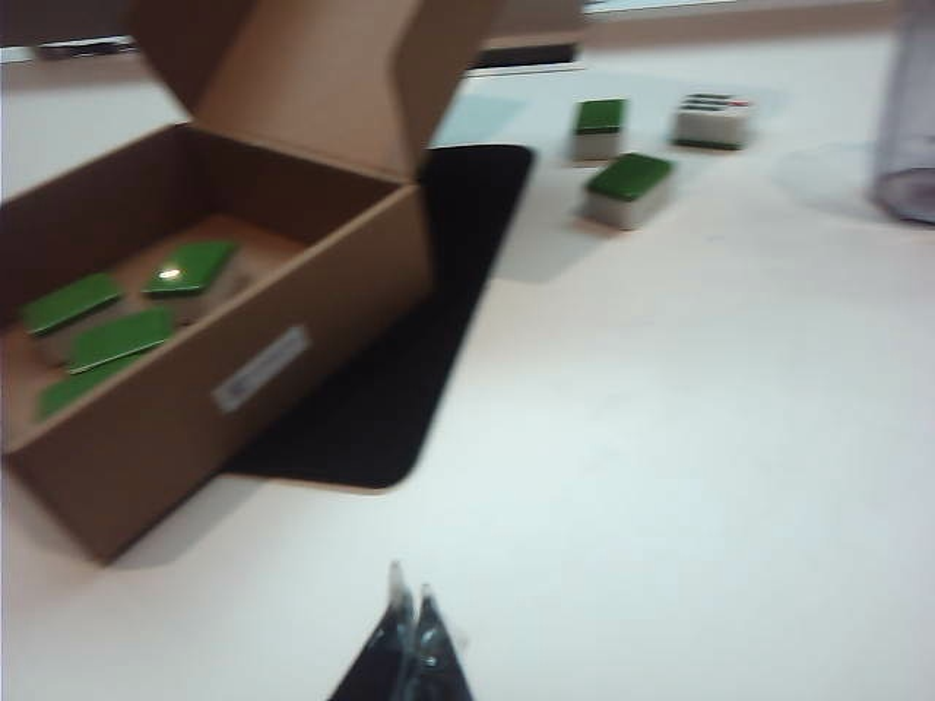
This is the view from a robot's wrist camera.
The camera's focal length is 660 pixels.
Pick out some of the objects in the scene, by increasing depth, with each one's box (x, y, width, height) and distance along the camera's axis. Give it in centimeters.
1. black mouse pad: [225, 145, 308, 343]; 27.5 cm
2. green and white tile: [583, 153, 90, 76]; 35.4 cm
3. brown cardboard box: [0, 0, 498, 559]; 35.9 cm
4. green and white tile: [673, 93, 79, 57]; 40.4 cm
5. green and white tile: [573, 99, 54, 62]; 41.8 cm

